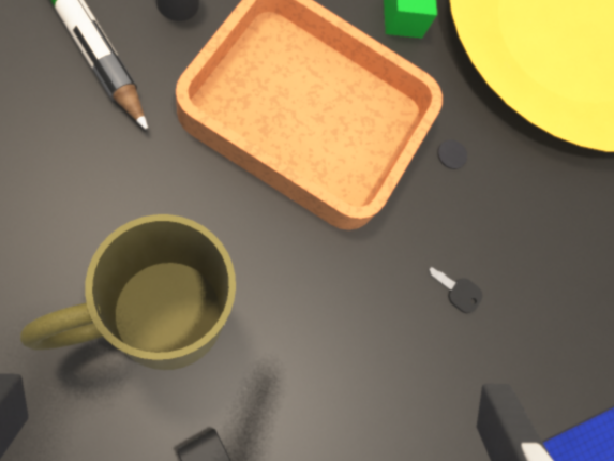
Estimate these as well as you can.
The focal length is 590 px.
Next, the distance between the key at 460,292 and the plate at 557,49. Use cm. No need to be exact. Spell it out.
=> twenty-one centimetres
Report the depth value at the key at 460,292. Use cm. No need to be exact. Spell it out.
=> thirty-eight centimetres
How far is the plate at 557,49 from where the picture was taken? Use cm. No need to be exact. Spell it out.
=> forty-five centimetres
the depth at the marker at 92,42? Use cm. No need to be exact. Spell it out.
=> thirty-six centimetres
What is the depth value of the mug at 149,295? Use cm. No need to be exact. Spell it out.
=> thirty-four centimetres
The block at 409,4 is less than 90 centimetres from camera, true?
=> yep
